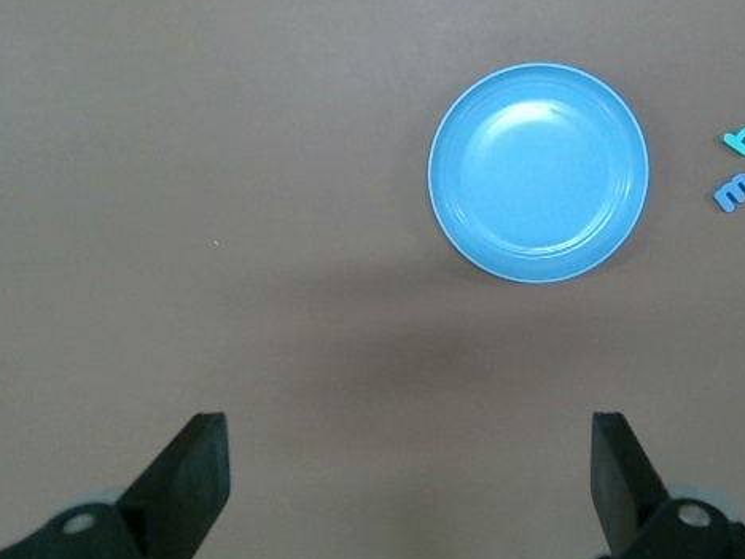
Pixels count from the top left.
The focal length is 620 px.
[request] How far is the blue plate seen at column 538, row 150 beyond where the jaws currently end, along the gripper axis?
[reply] 40.9 centimetres
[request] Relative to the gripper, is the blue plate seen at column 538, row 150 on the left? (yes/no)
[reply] no
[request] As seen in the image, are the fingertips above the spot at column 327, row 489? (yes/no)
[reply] yes
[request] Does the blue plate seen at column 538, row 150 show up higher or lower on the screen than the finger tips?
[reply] higher
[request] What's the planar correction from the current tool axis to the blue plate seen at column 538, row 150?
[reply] 9.0 centimetres to the right, 6.6 centimetres up
